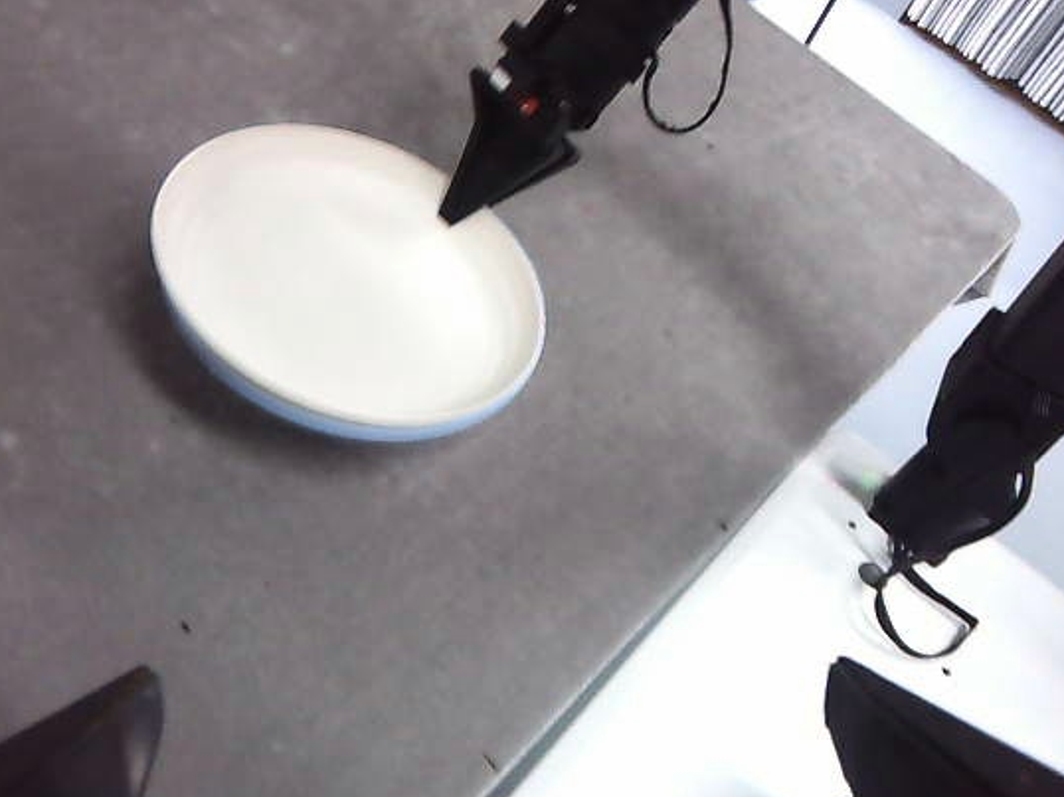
Can you estimate how wide the white plate near [370, 321] actually is? Use centimetres. Just the number.
=> 22.9
Work out how far the white plate near [370, 321] is from the camera's viewpoint. Use centimetres. Just the number.
=> 54.0
